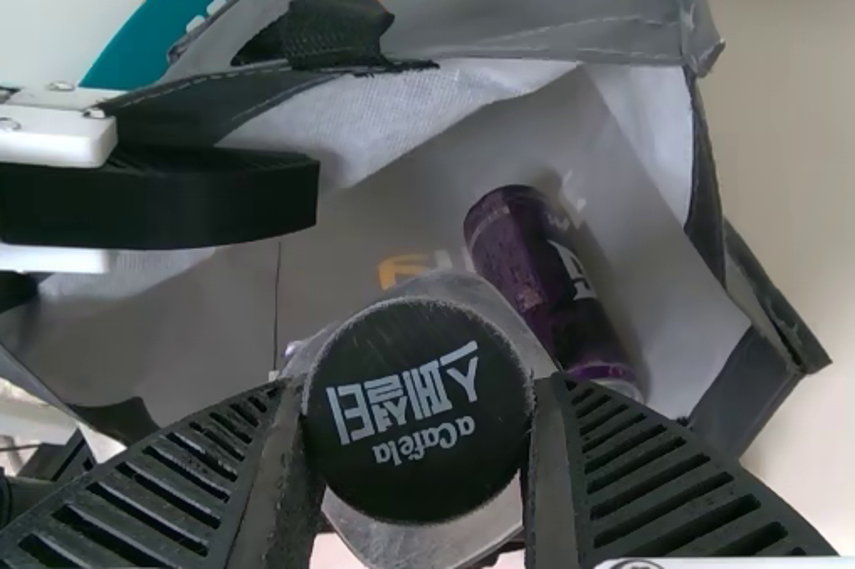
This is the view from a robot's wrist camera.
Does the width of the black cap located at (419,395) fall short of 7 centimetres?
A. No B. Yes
B. Yes

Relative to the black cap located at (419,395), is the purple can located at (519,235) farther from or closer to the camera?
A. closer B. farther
B. farther

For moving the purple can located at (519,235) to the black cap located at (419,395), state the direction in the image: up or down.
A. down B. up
A. down

